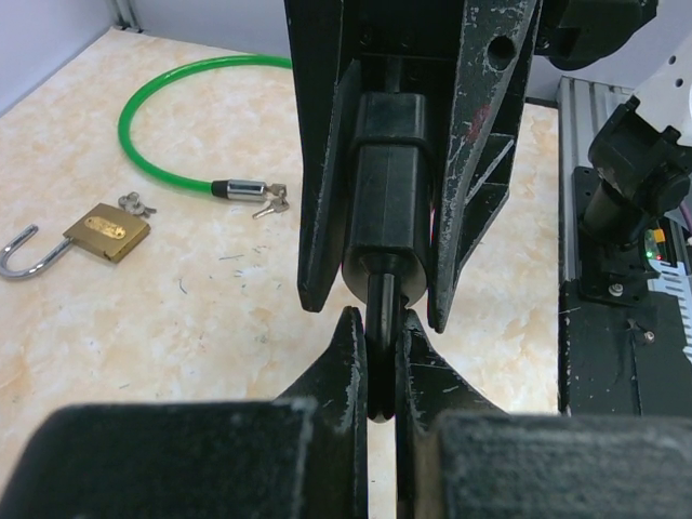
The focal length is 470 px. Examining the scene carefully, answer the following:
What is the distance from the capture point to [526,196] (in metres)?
0.54

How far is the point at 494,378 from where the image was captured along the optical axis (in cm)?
40.1

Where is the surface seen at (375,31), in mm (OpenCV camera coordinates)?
(10, -74, 150)

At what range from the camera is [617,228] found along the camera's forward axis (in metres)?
0.45

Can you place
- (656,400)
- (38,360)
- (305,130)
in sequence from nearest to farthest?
(305,130) < (656,400) < (38,360)

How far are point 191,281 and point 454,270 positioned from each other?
1.209ft

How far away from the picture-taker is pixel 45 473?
0.108 feet

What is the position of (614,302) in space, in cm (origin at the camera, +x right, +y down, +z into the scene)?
(26.3, 4.2, 43.5)

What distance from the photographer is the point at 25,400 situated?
398mm

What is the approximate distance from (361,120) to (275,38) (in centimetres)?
71.3

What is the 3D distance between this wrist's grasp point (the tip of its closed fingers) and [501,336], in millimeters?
313

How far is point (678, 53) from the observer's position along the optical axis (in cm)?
35.4

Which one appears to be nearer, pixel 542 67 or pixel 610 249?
pixel 610 249

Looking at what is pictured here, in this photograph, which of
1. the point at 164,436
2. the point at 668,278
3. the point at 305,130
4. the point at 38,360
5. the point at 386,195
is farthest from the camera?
the point at 668,278

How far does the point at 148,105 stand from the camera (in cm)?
64.3

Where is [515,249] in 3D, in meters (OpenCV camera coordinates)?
(0.183, -0.011, 0.490)

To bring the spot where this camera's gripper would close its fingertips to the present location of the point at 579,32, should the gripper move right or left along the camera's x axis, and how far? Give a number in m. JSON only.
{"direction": "right", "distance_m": 0.104}

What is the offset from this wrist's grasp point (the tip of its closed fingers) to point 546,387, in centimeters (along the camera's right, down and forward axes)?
(16.3, 9.3, 24.7)

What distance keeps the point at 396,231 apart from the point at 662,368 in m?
0.40

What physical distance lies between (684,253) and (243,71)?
2.042 feet

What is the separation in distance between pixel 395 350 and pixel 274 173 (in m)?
0.48

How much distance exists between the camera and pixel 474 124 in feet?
0.42

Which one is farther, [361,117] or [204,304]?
[204,304]

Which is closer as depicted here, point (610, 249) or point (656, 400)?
point (656, 400)

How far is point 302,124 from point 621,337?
403 millimetres

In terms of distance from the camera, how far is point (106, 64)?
2.312 feet

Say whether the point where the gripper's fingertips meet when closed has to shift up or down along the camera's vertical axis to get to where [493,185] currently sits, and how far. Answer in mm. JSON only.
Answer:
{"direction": "up", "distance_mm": 48}
